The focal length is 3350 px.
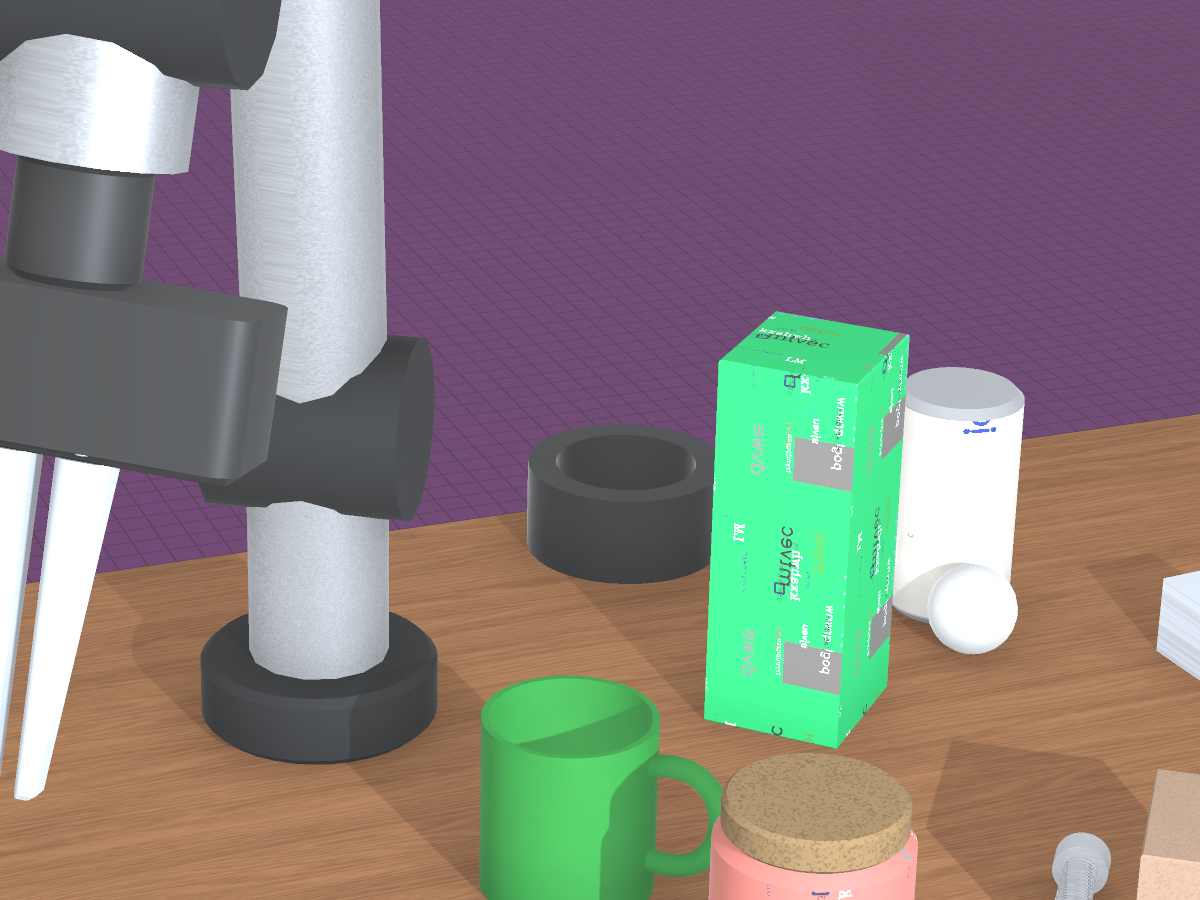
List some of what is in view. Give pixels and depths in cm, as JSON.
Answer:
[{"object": "mug", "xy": [578, 799], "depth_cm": 143.8}, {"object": "ball", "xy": [972, 609], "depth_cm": 169.1}]

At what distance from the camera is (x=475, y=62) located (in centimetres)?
558.5

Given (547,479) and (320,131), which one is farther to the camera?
(547,479)

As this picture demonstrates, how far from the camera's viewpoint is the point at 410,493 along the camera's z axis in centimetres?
157.6

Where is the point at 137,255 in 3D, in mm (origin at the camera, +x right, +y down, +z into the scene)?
(-154, -65, 1118)

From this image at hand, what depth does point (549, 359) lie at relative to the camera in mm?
4351

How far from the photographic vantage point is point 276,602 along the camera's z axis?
1587mm

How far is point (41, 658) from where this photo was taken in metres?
1.14

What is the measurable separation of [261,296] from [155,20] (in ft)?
1.50

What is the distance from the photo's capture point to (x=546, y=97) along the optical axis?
213.11 inches

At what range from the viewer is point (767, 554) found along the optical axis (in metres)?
1.60

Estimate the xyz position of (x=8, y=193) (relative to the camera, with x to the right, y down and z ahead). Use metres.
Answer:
(-0.866, -0.375, 4.909)

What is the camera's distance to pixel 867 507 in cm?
159.4

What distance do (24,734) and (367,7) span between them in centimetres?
44.5

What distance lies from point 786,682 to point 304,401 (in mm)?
274

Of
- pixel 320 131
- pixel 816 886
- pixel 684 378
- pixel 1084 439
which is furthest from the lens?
pixel 684 378

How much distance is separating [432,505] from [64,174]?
2.82 meters

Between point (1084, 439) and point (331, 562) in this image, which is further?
point (1084, 439)
